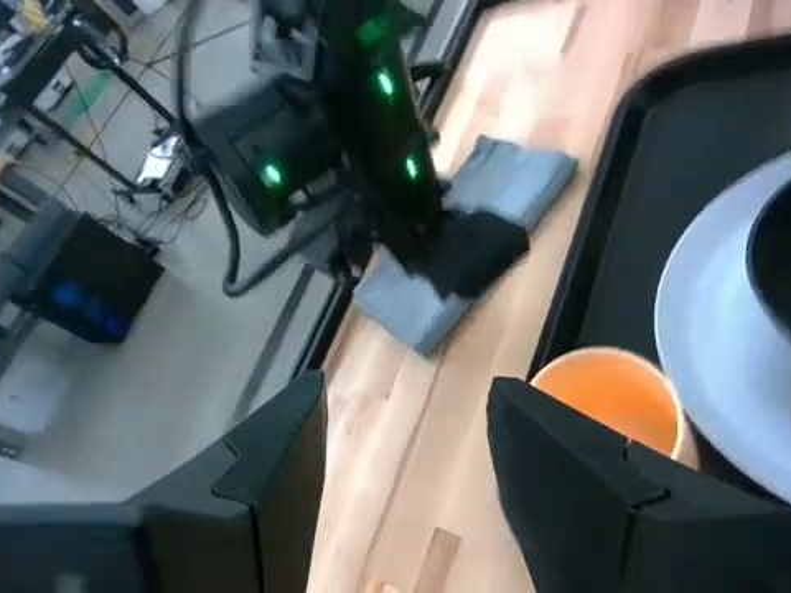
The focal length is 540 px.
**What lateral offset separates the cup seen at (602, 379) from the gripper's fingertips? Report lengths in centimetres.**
13.6 cm to the right

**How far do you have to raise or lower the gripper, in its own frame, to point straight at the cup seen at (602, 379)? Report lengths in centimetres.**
9.9 cm down

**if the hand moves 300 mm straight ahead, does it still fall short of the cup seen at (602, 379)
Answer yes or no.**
No

